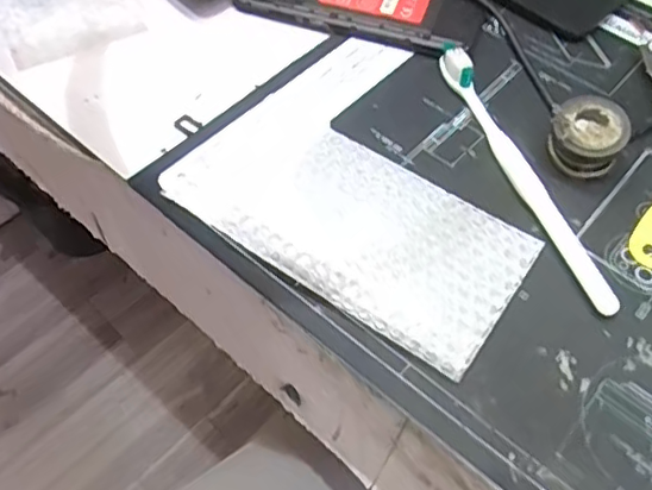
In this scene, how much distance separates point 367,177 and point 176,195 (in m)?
0.10

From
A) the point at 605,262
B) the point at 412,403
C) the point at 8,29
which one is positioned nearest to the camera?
the point at 412,403

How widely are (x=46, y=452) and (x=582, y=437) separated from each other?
38.43 inches

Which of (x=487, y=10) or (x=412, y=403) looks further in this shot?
(x=487, y=10)

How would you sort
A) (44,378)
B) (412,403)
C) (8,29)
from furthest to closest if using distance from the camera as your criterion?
(44,378), (8,29), (412,403)

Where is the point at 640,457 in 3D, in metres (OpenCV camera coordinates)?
(0.131, 0.088, 0.282)

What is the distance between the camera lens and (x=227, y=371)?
113.9 centimetres

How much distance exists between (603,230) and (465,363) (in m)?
0.11

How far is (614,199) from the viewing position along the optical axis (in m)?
0.36

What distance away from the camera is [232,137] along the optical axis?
371 mm

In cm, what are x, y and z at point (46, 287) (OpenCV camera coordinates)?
(-50.4, 7.6, 122.9)

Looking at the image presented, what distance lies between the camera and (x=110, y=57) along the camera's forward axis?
0.42 metres

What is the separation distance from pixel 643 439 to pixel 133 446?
0.93 m

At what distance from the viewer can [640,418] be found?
29.3 centimetres

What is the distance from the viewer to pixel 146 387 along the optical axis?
1.13 meters

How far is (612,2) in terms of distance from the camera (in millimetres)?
455

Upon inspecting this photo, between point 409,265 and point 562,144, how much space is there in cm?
11.1

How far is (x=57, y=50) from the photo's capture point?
0.40 m

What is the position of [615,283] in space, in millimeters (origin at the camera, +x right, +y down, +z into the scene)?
(141, 19, 331)

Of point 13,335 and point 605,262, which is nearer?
point 605,262

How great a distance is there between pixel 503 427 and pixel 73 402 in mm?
964

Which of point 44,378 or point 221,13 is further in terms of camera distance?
point 44,378

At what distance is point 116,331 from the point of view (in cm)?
119.0
